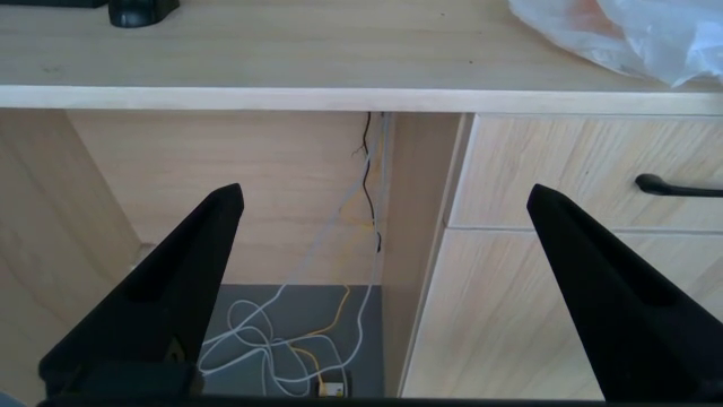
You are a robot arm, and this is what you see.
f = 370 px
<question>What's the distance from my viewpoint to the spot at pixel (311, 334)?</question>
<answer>Approximately 108.8cm.</answer>
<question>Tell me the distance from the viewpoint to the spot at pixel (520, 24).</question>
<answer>37.4cm or so.</answer>
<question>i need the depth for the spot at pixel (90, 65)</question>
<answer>Estimated at 28.9cm.</answer>
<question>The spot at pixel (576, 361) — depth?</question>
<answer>About 57.8cm.</answer>
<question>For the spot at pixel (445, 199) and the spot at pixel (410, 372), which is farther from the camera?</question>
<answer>Probably the spot at pixel (410, 372).</answer>
